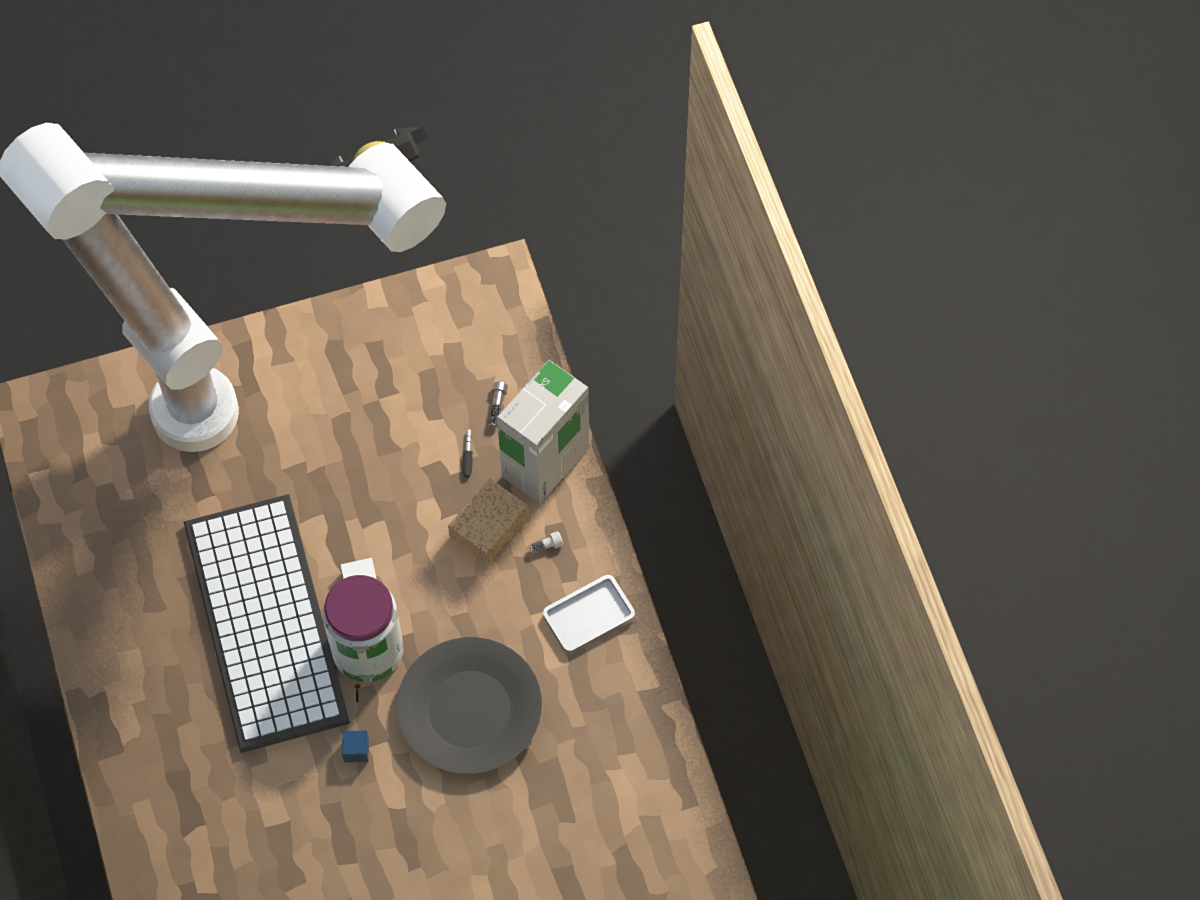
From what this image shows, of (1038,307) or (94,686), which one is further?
(1038,307)

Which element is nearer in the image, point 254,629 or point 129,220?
point 254,629

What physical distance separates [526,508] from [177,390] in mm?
435

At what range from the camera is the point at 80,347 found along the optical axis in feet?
13.310

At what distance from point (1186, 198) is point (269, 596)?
170.4cm

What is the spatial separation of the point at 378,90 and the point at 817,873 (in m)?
1.422

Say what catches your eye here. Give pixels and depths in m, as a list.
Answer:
- plug [467,456]: 3.284 m
- plate [469,705]: 3.152 m

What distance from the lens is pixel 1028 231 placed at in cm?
413.9

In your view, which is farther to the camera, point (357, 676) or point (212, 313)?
point (212, 313)

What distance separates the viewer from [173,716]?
10.340 ft

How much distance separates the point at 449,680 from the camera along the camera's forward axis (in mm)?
3166

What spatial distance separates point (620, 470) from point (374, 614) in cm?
96.2

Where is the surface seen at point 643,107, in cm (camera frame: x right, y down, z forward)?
(6.8, -53.5, 423.9)

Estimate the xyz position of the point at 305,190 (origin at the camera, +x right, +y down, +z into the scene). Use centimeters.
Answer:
(-31.0, -27.3, 285.3)

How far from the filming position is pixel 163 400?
129.61 inches

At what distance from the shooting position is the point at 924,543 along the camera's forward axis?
3913 millimetres

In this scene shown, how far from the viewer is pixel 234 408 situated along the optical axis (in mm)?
3291

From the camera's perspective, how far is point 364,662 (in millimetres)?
3108
